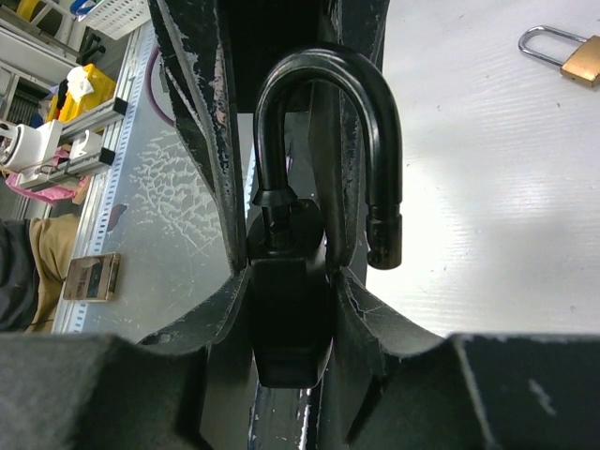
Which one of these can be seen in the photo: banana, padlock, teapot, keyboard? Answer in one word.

Padlock

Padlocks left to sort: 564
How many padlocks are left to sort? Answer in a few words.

564 padlocks

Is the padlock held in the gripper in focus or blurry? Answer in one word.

Focused

Let me know how far beyond the surface at (228, 51) the surface at (145, 151) sits along the viewing direction. Give it in centimeters.

53.1 centimeters

Depth of the black padlock at (287, 308) from the viewer? Give it in centimeters.

11.6 centimeters

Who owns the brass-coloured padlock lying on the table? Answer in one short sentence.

I can't tell who owns it from the photo.

